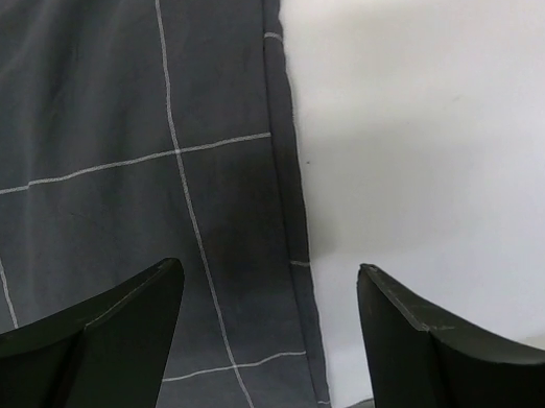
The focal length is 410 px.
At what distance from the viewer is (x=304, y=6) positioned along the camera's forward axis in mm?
158

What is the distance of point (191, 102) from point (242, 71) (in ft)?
0.08

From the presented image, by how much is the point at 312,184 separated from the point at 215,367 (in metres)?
0.09

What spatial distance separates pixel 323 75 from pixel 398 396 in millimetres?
116

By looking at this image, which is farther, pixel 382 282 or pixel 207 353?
pixel 207 353

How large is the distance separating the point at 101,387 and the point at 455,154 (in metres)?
0.14

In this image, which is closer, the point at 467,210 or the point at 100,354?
the point at 100,354

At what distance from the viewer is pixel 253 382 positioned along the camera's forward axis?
18.2cm

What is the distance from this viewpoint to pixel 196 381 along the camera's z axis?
0.18 metres

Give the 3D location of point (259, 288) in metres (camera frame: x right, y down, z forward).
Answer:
(-0.005, 0.036, 0.171)

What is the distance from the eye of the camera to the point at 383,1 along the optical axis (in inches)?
6.15

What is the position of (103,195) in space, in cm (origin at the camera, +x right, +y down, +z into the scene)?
(-6.8, -0.3, 16.8)

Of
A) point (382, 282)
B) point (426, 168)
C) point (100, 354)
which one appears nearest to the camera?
point (100, 354)

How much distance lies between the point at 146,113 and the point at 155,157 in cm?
1.8

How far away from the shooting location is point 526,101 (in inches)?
6.19

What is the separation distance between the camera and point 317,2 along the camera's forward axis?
158mm

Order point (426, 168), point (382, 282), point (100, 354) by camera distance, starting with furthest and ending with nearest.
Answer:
point (426, 168) > point (382, 282) > point (100, 354)

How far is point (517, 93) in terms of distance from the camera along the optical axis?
0.16 meters

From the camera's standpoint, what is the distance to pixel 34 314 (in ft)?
0.61

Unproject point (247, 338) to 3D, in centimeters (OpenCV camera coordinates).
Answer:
(-1.1, 5.9, 17.7)

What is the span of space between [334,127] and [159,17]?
82 millimetres

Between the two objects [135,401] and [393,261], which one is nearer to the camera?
[135,401]

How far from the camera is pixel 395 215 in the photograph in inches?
6.55
